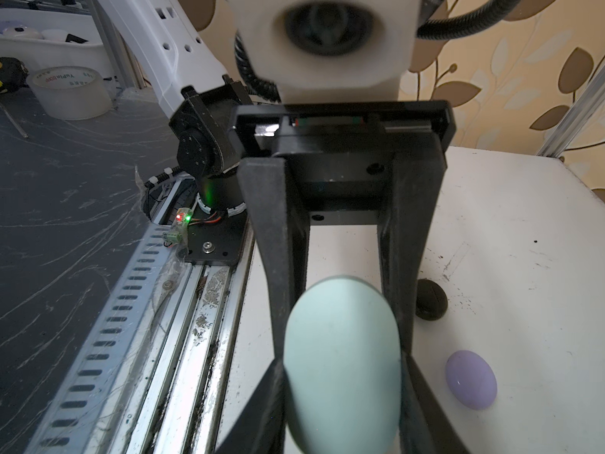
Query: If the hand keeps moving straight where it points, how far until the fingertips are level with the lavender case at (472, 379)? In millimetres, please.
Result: Something like 101 mm.
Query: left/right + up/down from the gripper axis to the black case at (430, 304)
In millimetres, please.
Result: The alignment correction needed for the black case at (430, 304) in the end effector's frame is 109 mm to the right and 129 mm down.
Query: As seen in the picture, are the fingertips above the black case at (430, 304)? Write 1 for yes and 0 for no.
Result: 0.
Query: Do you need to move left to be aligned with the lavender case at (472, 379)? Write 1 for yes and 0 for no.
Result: 0
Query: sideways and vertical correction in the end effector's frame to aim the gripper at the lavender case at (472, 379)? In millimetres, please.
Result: Go 132 mm to the right and 156 mm down.
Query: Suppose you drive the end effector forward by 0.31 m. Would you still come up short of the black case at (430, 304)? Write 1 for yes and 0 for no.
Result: 0
